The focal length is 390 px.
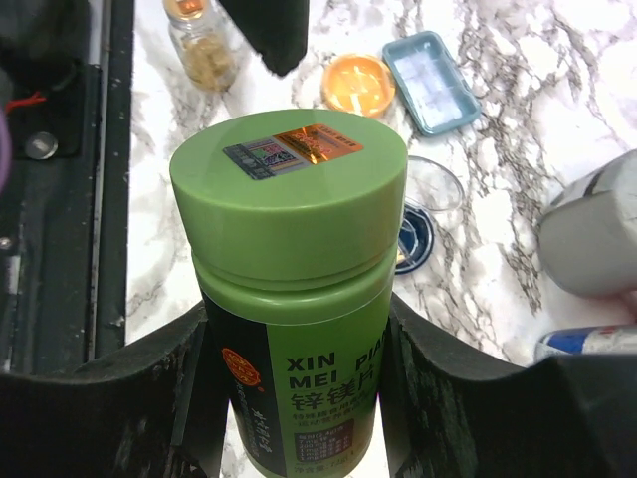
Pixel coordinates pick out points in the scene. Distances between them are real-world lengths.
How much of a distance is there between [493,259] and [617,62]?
11.31 inches

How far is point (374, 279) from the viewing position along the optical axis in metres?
0.078

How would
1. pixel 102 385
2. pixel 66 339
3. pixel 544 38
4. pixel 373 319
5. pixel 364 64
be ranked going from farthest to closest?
1. pixel 544 38
2. pixel 364 64
3. pixel 66 339
4. pixel 373 319
5. pixel 102 385

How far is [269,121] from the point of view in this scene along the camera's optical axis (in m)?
0.091

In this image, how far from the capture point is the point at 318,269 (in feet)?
0.225

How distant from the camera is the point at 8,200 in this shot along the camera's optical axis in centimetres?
37.4

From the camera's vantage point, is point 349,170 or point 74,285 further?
point 74,285

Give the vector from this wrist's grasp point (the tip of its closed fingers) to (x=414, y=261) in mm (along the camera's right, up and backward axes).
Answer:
(91, 1, -208)

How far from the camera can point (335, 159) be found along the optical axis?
2.87 inches

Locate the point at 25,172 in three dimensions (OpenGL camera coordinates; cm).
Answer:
(-29.3, 6.8, -38.3)

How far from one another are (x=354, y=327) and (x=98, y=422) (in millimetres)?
49

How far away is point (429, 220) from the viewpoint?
1.210 feet

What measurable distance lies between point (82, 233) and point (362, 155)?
0.381m

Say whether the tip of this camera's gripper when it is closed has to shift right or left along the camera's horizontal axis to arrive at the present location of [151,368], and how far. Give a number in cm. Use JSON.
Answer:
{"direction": "left", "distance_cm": 2.5}

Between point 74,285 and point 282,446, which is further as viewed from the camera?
point 74,285

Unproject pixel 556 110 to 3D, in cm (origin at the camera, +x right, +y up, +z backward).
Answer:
(25.7, 14.3, -42.1)

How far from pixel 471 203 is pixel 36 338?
42.6cm

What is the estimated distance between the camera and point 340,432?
109 mm

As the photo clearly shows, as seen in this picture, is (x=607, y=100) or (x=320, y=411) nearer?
(x=320, y=411)

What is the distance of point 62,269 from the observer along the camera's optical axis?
36.3cm

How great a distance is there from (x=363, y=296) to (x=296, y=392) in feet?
0.105

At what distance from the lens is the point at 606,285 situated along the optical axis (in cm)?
32.4

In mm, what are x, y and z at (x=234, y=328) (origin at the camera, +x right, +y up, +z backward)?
(-18, -18, -82)

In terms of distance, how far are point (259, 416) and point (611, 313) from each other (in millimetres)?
392

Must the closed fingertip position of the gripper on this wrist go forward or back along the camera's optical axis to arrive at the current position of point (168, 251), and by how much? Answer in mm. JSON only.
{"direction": "forward", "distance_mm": 220}

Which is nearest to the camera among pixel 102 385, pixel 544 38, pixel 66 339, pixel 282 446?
pixel 102 385

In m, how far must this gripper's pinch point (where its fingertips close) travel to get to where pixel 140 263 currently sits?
0.271
